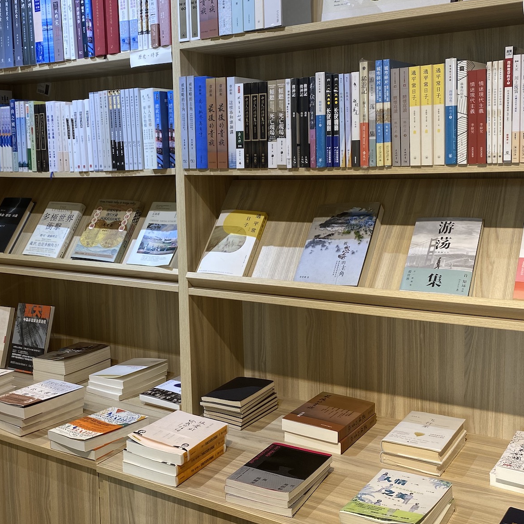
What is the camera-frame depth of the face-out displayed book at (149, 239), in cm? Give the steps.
Edges: (175, 203), (145, 265)
Actual size across the view ≈ 23.2 cm
Apparent size = √((175 − 145)² + (265 − 203)²) = 69 px
Focal length ≈ 680 px
Distance = focal length × actual size / apparent size = 680 × 23.2 / 69 = 228.6 cm
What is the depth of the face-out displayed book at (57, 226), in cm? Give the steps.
Edges: (23, 253), (83, 204)
Actual size across the view ≈ 29.0 cm
Apparent size = √((83 − 23)² + (253 − 204)²) = 77 px
Distance = focal length × actual size / apparent size = 680 × 29.0 / 77 = 256.1 cm
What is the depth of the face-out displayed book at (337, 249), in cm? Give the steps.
Edges: (294, 279), (380, 204)
Actual size across the view ≈ 32.1 cm
Apparent size = √((380 − 294)² + (279 − 204)²) = 114 px
Distance = focal length × actual size / apparent size = 680 × 32.1 / 114 = 191.5 cm
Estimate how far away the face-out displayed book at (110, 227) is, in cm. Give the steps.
Edges: (70, 257), (140, 202)
Actual size across the view ≈ 31.3 cm
Apparent size = √((140 − 70)² + (257 − 202)²) = 89 px
Distance = focal length × actual size / apparent size = 680 × 31.3 / 89 = 239.1 cm
